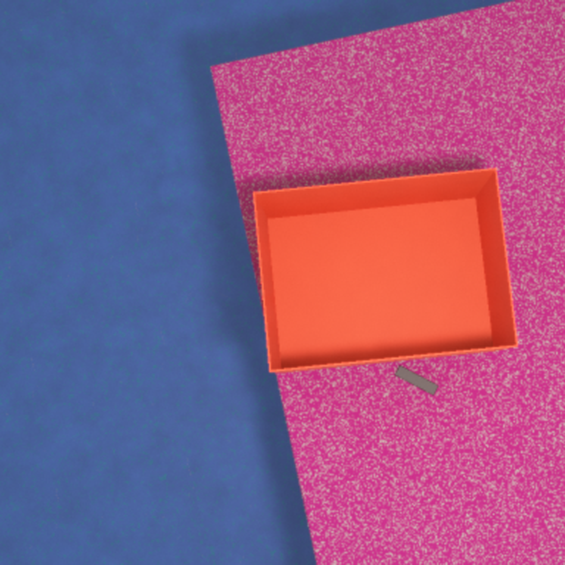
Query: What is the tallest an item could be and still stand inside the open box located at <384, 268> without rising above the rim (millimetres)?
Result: approximately 165 mm
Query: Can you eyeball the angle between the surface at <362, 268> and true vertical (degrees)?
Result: approximately 90°
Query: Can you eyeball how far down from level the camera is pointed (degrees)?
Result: approximately 83°
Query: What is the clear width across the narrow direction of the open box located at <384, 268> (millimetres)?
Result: approximately 206 mm
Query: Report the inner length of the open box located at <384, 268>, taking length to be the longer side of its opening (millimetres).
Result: approximately 283 mm
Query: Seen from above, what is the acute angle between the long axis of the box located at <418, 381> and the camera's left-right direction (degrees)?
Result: approximately 28°
